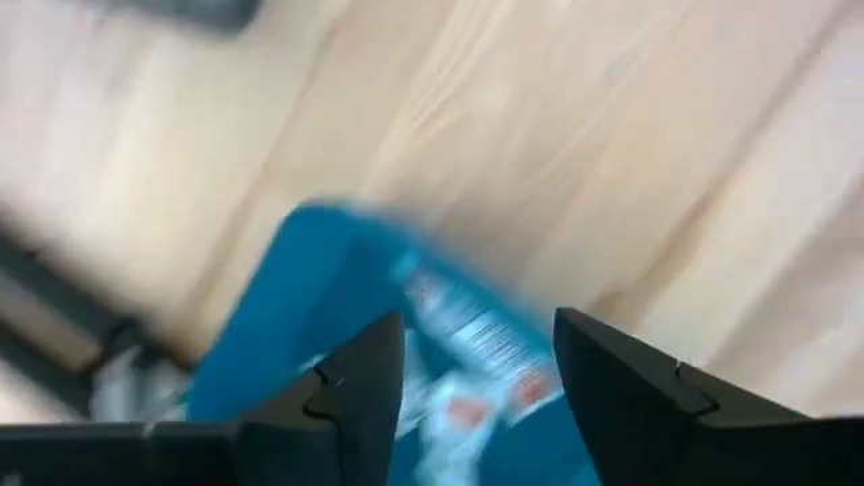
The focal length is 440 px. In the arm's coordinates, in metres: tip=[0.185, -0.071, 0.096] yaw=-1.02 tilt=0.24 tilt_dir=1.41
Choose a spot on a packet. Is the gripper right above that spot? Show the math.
Packet: pixel (465, 331)
Where the gripper would land: (498, 246)
Error right in the image ≈ -0.015 m
Error up in the image ≈ -0.041 m
Image right, in the arm's axes = (cos(yaw), sin(yaw)) = (cos(-1.02), sin(-1.02)) = (0.523, -0.852)
Image up, in the arm's axes = (-sin(yaw), cos(yaw)) = (0.852, 0.523)
Move = error right × image right + error up × image up = -0.015 × (0.523, -0.852) + (-0.041) × (0.852, 0.523) = (-0.043, -0.009) m
Target = tip + move = (0.185, -0.071) + (-0.043, -0.009) = (0.142, -0.080) m
Length of the move = √((-0.043)² + (-0.009)²) = 0.044 m
Lined up (within 0.02 m)? 0.044 ≥ 0.02, so no
